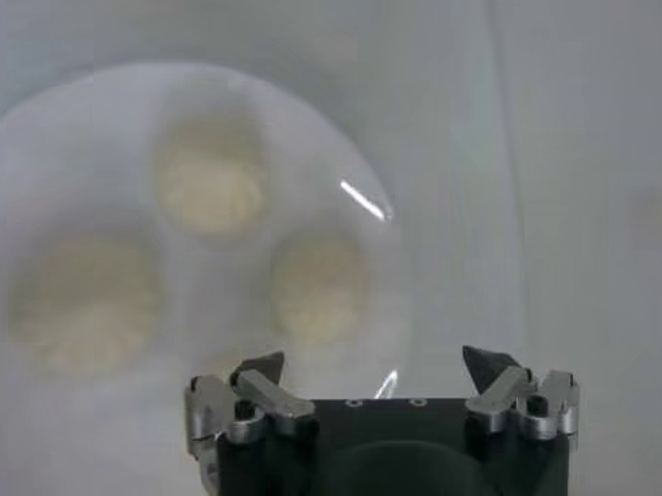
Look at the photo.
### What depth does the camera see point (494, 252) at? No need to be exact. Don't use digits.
Forty-six centimetres

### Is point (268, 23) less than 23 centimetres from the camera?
Nope

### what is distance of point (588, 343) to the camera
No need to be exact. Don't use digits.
Forty-five centimetres

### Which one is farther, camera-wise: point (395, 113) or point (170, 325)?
Point (395, 113)

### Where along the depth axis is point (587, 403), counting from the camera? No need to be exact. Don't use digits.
Forty-five centimetres

